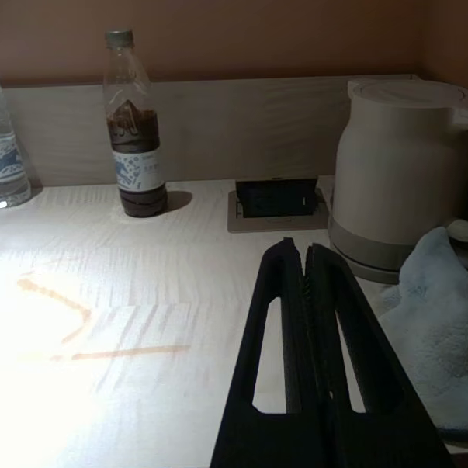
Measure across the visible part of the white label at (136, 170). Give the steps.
True size ≈ 5.3 cm
Opposite edges: (116, 173), (158, 167)
Size in the image = √((158 - 116)² + (173 - 167)²) = 42 px
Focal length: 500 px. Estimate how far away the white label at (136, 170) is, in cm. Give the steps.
Depth = focal length · true size / size in the image = 500 · 5.3 / 42 = 63.1 cm
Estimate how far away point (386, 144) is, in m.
0.465
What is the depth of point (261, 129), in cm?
72.6
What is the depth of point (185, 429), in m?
0.385
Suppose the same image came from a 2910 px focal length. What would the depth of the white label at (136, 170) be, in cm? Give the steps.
Depth = focal length · true size / size in the image = 2910 · 5.3 / 42 = 367.2 cm
